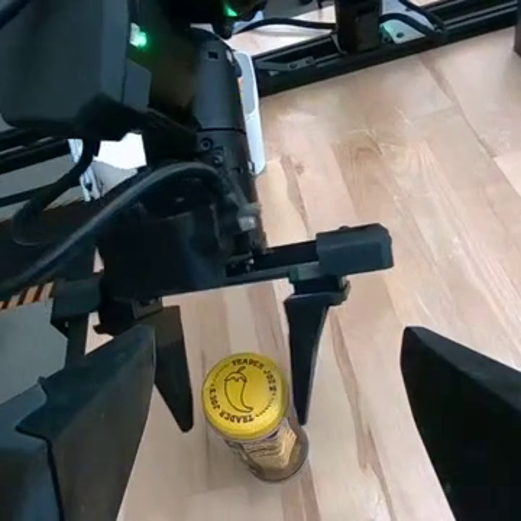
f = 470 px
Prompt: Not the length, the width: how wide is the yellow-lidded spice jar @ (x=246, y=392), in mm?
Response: 41

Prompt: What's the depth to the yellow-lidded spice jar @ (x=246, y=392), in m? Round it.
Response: 0.26

